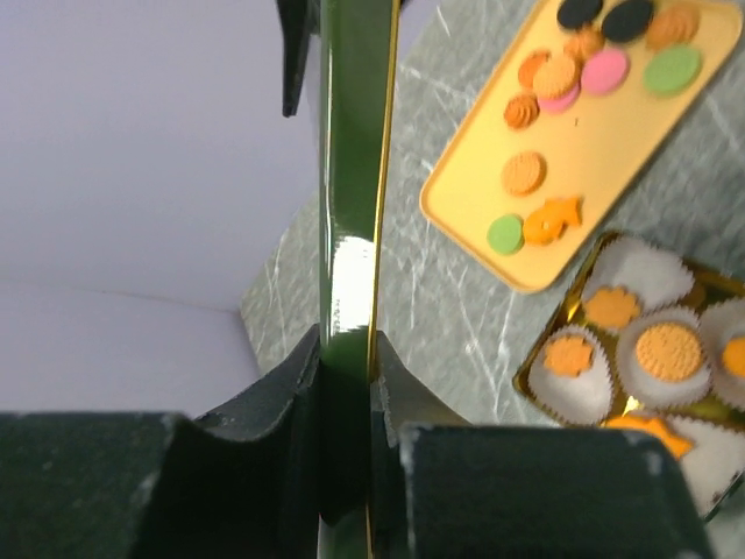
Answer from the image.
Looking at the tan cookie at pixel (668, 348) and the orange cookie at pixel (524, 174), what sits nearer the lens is the tan cookie.
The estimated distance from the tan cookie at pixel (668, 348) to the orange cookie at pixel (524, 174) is 23 cm.
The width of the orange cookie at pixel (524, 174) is 5 cm.
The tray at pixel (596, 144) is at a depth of 45 cm.
